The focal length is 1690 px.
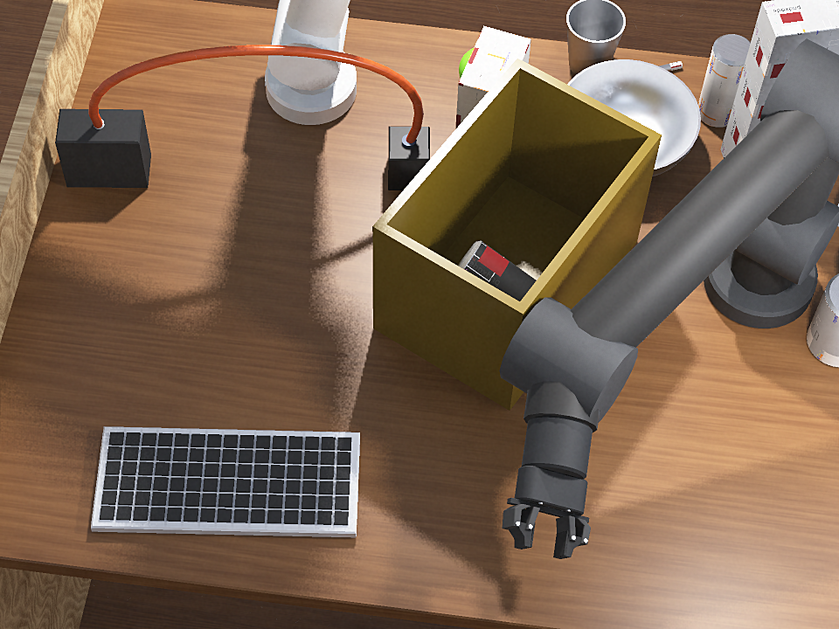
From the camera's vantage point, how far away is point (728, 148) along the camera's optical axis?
86.46 inches

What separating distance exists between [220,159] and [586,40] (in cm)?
50.3

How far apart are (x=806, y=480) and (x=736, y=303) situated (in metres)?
0.235

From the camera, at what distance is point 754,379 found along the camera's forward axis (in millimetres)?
2048

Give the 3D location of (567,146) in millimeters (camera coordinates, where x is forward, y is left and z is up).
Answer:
(2071, -182, 206)

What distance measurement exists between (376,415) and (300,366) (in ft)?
0.374

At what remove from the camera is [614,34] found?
2265mm

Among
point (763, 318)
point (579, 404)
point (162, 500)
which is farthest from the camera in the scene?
point (763, 318)

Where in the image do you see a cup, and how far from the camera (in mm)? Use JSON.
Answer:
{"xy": [592, 32], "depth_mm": 2291}

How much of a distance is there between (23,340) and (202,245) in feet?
0.828

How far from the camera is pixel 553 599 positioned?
6.209 feet

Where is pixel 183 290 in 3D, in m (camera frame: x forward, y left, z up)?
(2.098, 0.293, 0.030)

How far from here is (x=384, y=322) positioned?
204.5cm

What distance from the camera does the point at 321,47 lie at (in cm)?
211.7

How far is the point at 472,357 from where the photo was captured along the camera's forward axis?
1.975 meters

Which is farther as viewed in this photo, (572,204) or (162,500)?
(572,204)

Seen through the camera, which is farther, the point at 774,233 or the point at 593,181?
the point at 593,181

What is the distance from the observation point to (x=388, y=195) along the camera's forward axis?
7.155ft
